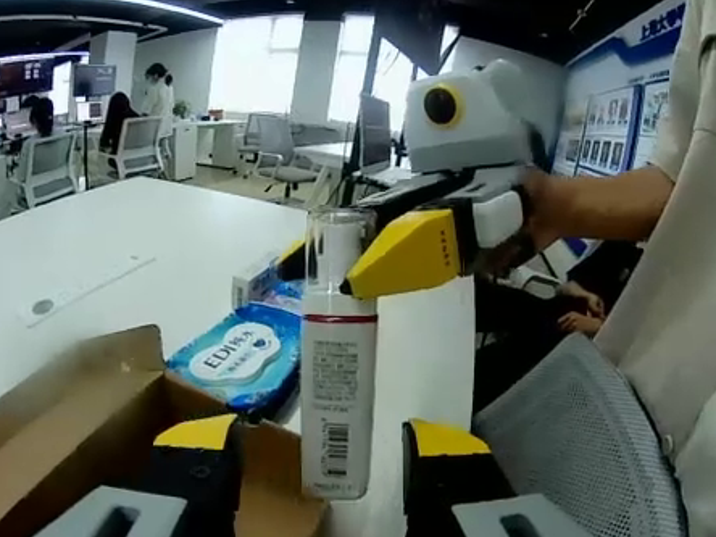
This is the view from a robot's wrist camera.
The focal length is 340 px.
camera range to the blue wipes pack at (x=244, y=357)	32.6 cm
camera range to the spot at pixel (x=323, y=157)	223.0 cm
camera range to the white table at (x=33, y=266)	42.1 cm
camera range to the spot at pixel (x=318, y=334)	12.0 cm
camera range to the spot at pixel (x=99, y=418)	16.9 cm
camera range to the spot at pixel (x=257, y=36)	398.4 cm
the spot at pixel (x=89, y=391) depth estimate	23.1 cm
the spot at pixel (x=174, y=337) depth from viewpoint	38.3 cm
